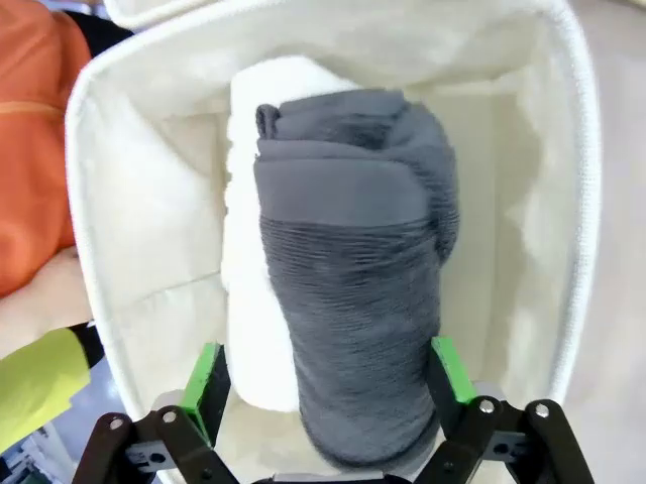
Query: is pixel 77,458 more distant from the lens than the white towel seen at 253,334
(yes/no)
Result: Yes
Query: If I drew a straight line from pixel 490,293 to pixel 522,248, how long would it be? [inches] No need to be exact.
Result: ~2 inches
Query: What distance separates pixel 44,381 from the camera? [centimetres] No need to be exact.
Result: ~107 centimetres
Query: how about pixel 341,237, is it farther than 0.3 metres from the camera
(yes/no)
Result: No
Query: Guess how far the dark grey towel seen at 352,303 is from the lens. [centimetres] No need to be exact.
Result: ~13 centimetres
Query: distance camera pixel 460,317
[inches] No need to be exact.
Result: ~10 inches
